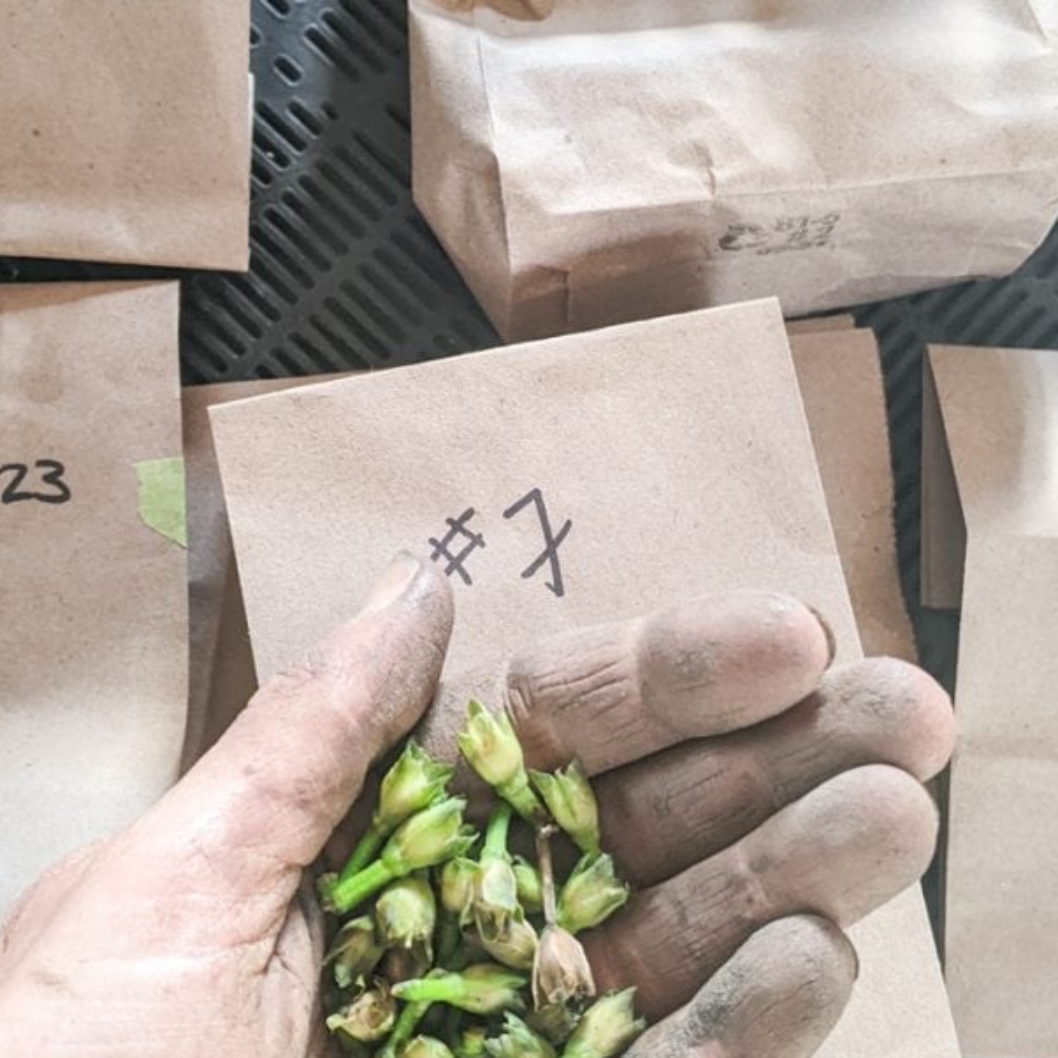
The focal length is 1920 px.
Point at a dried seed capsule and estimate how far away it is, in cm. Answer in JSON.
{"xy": [468, 988], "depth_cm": 35.0}
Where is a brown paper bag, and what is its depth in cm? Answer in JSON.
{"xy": [621, 554], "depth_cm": 42.0}
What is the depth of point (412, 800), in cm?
35.9
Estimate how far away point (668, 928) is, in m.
0.365
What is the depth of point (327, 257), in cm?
47.1
